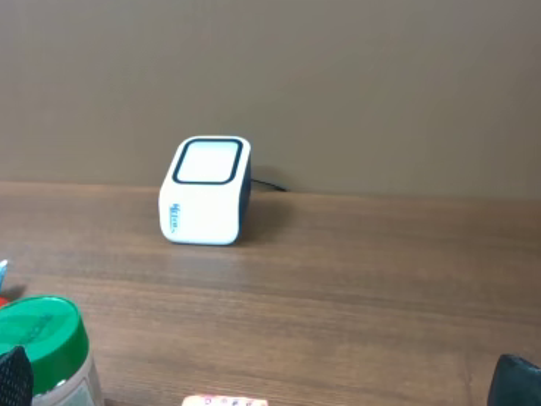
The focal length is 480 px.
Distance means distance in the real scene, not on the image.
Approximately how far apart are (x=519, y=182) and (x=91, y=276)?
511 mm

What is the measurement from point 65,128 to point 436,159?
0.509m

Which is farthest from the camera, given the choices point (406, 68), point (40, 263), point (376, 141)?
point (376, 141)

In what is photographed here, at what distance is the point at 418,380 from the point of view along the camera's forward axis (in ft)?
1.108

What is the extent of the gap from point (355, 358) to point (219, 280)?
0.158m

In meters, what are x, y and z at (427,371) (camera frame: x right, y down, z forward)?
(0.113, 0.122, 0.345)

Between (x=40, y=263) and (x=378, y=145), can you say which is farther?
(x=378, y=145)

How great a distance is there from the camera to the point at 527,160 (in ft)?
1.892

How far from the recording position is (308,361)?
0.359 m

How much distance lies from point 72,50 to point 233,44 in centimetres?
22.1

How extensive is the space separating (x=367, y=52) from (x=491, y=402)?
512 millimetres

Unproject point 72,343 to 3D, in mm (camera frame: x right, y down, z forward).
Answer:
(-112, 79, 266)

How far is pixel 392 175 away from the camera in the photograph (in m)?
0.616

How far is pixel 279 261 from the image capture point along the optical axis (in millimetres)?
490

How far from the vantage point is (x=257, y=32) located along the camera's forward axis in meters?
0.569

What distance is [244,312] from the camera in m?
0.413

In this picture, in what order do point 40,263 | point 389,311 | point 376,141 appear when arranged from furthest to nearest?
point 376,141 → point 40,263 → point 389,311

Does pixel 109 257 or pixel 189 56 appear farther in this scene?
pixel 189 56

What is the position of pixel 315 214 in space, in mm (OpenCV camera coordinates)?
(55, 14, 582)

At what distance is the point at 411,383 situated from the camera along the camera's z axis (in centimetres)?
33.5

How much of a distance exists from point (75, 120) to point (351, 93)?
15.13 inches

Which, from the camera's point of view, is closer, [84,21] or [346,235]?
[346,235]

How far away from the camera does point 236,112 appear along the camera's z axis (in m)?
0.617
